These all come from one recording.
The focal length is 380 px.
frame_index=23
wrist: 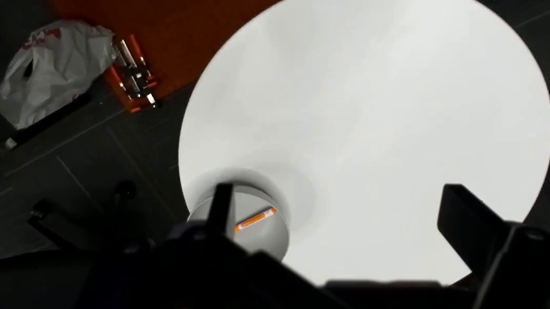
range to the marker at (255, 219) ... 63.7cm
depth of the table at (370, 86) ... 58.0cm
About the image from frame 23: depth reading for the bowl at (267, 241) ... 65.7cm
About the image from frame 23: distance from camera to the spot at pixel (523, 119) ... 61.0cm
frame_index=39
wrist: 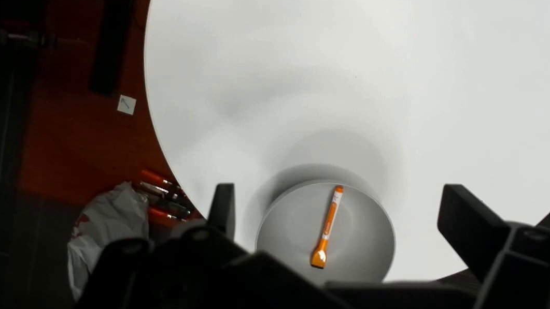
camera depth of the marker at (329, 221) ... 48.9cm
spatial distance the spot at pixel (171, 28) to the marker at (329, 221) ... 30.6cm
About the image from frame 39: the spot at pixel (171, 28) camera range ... 44.6cm
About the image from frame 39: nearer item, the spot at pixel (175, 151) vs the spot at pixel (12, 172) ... the spot at pixel (175, 151)
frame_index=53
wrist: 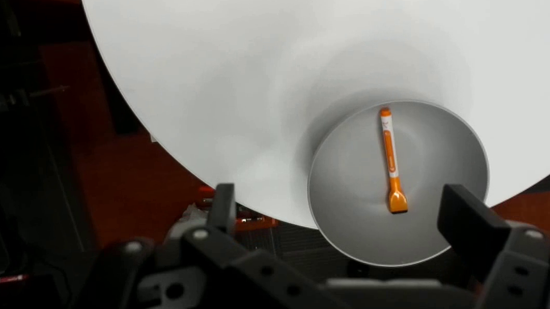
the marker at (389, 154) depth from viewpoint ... 38.5cm
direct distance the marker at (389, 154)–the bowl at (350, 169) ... 4.7cm
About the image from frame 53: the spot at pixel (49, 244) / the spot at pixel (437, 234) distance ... 129.3cm
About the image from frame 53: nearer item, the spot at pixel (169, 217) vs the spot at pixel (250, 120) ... the spot at pixel (250, 120)
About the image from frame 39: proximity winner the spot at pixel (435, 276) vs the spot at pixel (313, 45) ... the spot at pixel (313, 45)
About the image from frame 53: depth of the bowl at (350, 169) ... 41.3cm
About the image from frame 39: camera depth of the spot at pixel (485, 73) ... 48.8cm
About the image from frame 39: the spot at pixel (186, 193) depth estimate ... 49.2cm
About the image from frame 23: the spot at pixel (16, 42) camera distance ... 131.6cm
